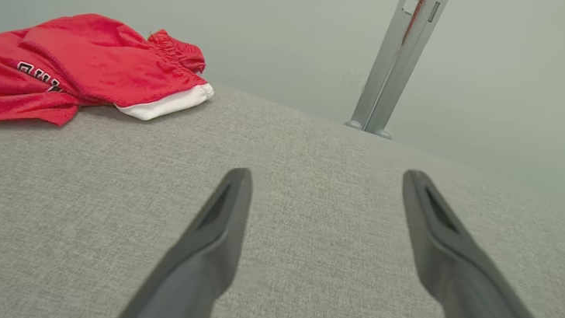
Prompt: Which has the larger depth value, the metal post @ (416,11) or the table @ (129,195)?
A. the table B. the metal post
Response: B

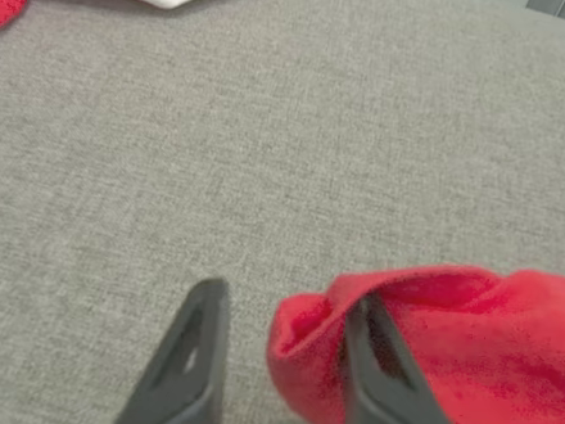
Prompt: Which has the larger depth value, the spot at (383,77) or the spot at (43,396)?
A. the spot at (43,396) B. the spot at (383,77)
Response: B

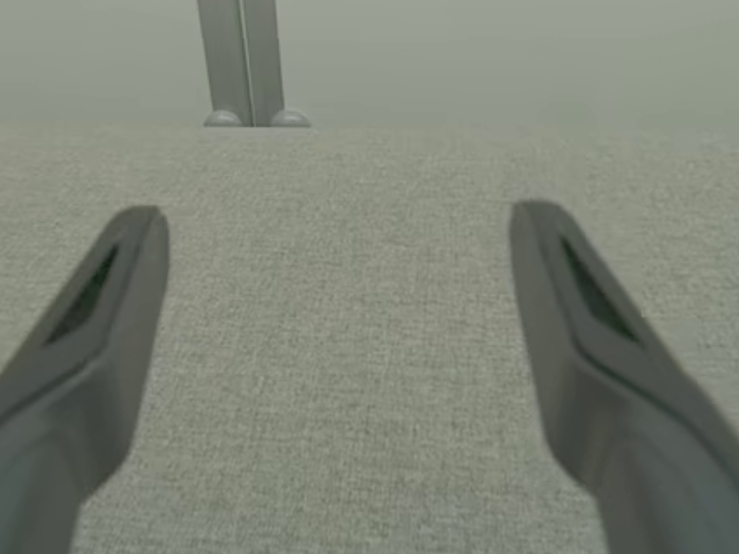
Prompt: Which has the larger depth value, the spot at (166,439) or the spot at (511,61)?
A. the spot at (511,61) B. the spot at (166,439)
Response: A

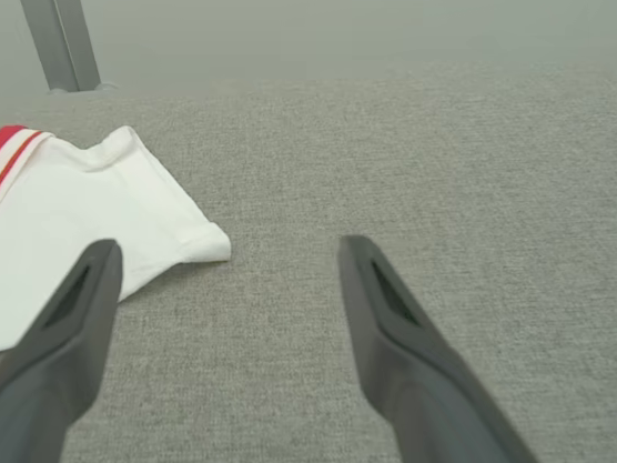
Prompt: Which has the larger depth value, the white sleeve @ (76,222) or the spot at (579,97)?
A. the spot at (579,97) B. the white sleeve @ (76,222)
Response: A

